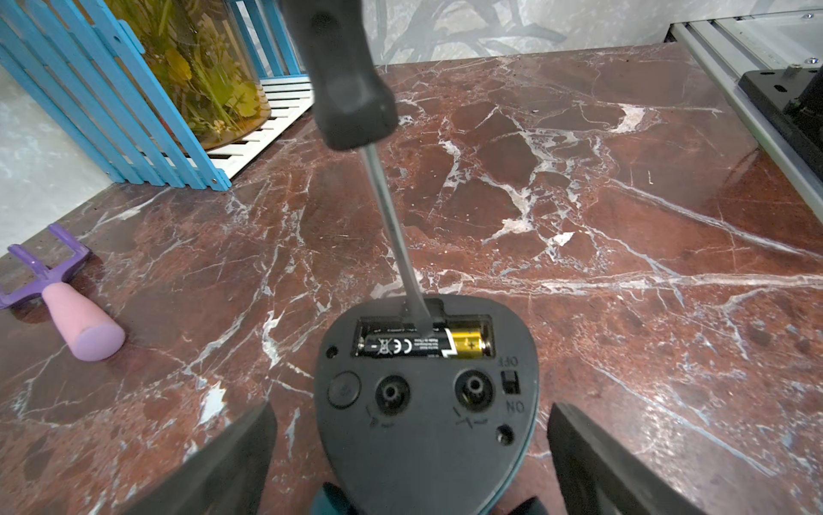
Measure how far the battery at column 423, row 344 is from the gripper's fingertips. No need to be exact. Answer in a sentence. Answer: The Euclidean distance from the gripper fingertips to the battery at column 423, row 344 is 3 cm.
What is the distance that the fingertips are from the alarm at column 427, row 445? No need to be exact. Answer in a sentence. Answer: The Euclidean distance from the gripper fingertips to the alarm at column 427, row 445 is 1 cm.
